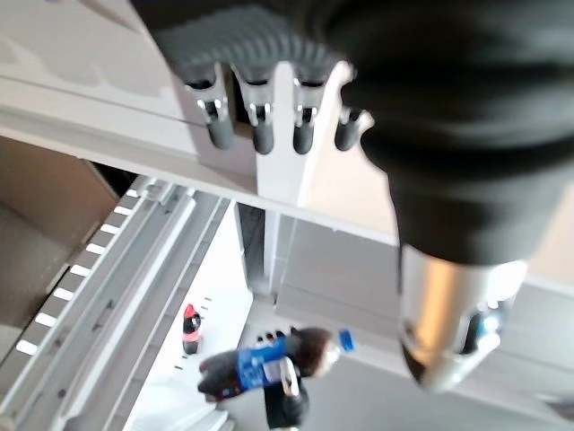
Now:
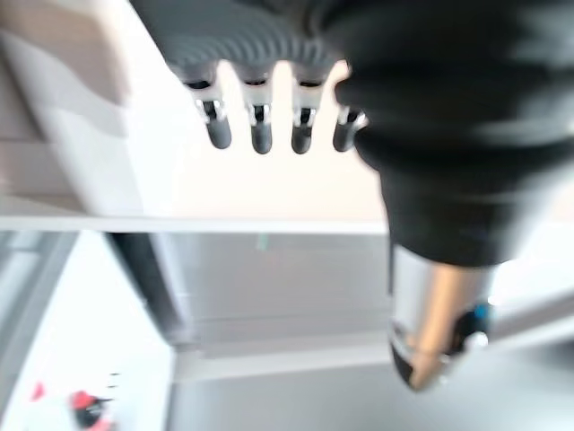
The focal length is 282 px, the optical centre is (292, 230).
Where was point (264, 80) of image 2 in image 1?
on the gripper
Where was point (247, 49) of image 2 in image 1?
on the gripper
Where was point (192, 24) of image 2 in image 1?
on the gripper
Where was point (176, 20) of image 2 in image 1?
on the gripper
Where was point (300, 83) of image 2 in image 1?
on the gripper
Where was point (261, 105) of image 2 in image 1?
on the gripper
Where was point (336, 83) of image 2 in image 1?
on the gripper
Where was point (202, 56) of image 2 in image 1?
on the gripper
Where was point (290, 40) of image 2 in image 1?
on the gripper
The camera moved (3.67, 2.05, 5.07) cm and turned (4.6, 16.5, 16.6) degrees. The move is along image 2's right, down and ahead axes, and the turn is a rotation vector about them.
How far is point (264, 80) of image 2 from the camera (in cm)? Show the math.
Same point in image 1: it moves with the camera, so can't triangulate
Estimated depth: about 11.9 cm
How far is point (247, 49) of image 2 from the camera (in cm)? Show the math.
Same point in image 1: it moves with the camera, so can't triangulate
Estimated depth: about 7.3 cm
